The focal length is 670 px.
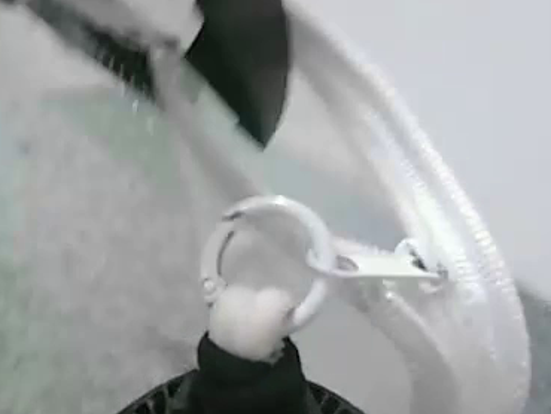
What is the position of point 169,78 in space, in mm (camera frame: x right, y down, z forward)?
(-24, -30, 158)

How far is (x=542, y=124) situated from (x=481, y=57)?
69mm

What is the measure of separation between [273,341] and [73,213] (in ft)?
1.08

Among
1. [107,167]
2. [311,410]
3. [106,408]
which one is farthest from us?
[107,167]

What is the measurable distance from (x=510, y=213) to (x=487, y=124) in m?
0.07

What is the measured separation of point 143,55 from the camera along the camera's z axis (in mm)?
153

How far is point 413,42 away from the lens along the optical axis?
1.816 feet

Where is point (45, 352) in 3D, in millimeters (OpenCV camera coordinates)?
(-111, 70, 322)

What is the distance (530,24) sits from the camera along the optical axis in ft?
1.58

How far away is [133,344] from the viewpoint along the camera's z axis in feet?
1.11

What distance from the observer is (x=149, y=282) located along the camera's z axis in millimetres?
381

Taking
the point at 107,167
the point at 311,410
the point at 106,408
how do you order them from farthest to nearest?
the point at 107,167
the point at 106,408
the point at 311,410

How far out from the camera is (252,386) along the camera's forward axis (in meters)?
0.12

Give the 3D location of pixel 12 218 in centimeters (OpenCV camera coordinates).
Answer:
(-15.9, 0.7, 41.2)

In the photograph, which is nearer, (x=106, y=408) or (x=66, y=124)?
(x=106, y=408)

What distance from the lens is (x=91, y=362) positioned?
0.32 m

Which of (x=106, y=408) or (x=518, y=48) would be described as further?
(x=518, y=48)

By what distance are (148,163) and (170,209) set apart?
0.06 meters

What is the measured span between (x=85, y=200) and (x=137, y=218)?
37 mm

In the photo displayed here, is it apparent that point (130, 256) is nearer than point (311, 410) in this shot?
No

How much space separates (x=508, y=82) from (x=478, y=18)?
5.3 cm

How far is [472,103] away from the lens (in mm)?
528

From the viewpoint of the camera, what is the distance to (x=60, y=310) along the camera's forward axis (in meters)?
0.35
